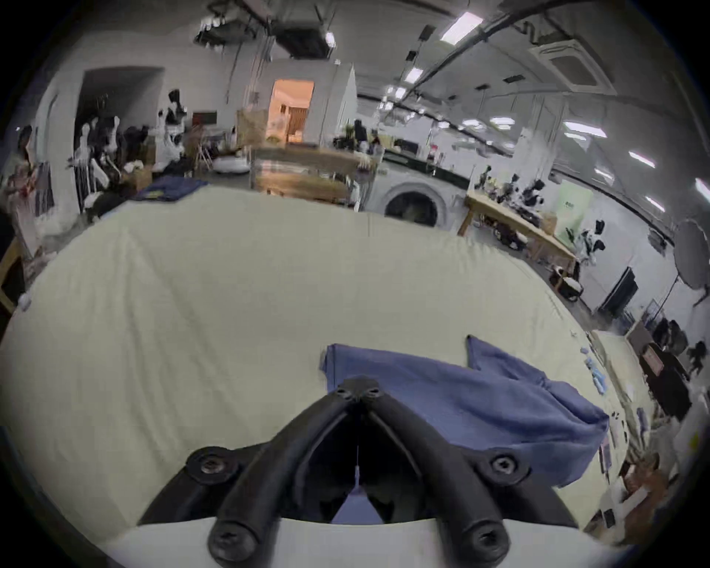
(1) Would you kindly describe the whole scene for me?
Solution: A black gripper is held over a large surface covered with a pale cloth, with a piece of blue fabric lying near it. Behind it is a spacious indoor room with a front-loading washing machine, wooden tables and various equipment. Bright rectangular lights hang along the ceiling, and an orange-lit doorway stands at the back.
(2) What's the range from the camera to the spot at column 398, row 443? (Unit: centimeters) Answer in JSON.
Solution: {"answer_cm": 7}
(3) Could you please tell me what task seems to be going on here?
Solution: Handling or folding fabric
(4) Give me the range from the camera to the spot at column 481, row 403. (Unit: centimeters) Answer in JSON.
Solution: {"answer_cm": 23}
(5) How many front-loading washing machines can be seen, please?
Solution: One
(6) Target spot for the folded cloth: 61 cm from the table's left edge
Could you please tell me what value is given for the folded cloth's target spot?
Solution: 61 cm
(7) Tell me how far into the scene the spot at column 276, row 217 sits, measured from the camera. (Unit: centimeters) Answer in JSON.
Solution: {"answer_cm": 58}
